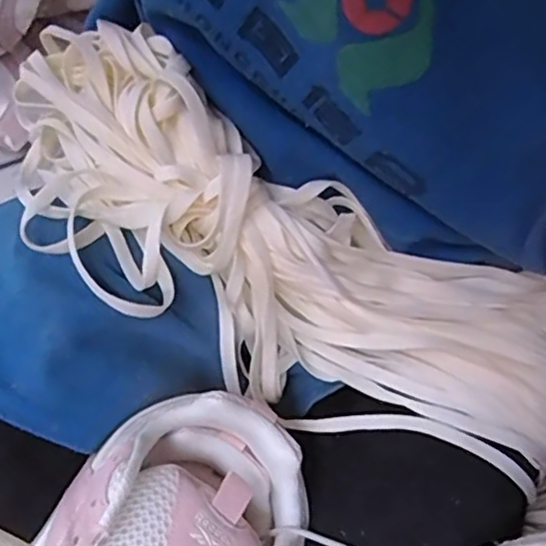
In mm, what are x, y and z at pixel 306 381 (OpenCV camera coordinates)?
(21, 69, 401)

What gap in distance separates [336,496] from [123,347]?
137 mm

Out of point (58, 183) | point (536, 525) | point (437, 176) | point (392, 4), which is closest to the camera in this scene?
point (392, 4)

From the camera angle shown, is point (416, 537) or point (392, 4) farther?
point (416, 537)

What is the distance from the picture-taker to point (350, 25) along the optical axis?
0.25 m

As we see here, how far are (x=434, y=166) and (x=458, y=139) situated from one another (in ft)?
0.05

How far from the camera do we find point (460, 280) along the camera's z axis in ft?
1.17

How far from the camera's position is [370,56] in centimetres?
25.9

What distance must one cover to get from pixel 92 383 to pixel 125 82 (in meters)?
0.16

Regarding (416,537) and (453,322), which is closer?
(416,537)

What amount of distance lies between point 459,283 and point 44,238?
224 millimetres

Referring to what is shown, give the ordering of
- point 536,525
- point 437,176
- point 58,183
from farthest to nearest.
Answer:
point 536,525 > point 58,183 > point 437,176

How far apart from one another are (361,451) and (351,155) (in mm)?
155

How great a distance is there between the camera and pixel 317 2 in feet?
0.83

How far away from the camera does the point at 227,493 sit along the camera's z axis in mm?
298

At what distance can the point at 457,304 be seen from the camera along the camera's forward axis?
351 mm

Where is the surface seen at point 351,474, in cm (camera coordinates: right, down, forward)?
(4.2, 10.7, 33.2)

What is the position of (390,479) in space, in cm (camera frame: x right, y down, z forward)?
(6.1, 10.7, 32.5)

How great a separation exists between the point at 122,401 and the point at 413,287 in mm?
167

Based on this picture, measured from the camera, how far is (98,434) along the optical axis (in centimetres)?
31.0

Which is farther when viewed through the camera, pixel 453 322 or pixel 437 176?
pixel 453 322

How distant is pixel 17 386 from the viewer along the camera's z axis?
293 mm

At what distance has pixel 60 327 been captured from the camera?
0.31m
